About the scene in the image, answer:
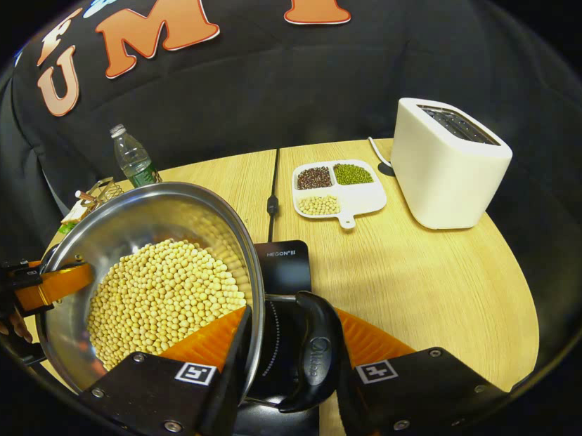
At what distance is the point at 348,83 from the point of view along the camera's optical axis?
1.363ft

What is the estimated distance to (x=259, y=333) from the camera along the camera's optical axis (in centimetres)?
9.6

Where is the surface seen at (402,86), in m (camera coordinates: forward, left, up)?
(0.407, -0.274, 0.357)

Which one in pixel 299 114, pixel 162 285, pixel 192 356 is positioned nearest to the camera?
pixel 192 356

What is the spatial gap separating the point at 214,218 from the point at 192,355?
0.120 m

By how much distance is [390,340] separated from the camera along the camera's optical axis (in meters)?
0.088

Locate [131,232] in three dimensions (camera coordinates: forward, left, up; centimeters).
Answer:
(20.0, 17.3, -1.9)

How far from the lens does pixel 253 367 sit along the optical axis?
8.1 centimetres

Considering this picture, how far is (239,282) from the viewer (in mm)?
171

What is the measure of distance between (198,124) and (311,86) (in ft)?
1.003

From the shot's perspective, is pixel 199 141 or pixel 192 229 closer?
pixel 192 229

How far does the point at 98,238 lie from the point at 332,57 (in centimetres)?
54.7

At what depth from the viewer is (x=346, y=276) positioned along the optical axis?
0.292 meters

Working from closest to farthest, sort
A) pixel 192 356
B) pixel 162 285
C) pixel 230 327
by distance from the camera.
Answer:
pixel 192 356 < pixel 230 327 < pixel 162 285

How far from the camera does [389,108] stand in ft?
1.545

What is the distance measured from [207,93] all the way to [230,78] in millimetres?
73

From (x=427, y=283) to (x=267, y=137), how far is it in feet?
1.692

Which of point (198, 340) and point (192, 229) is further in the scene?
point (192, 229)

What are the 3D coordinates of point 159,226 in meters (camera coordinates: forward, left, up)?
(0.206, 0.136, -0.011)

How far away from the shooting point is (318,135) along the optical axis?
55.1 cm

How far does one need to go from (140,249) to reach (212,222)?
4.17 inches

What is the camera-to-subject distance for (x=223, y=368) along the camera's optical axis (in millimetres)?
71

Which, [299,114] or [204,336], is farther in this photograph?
[299,114]
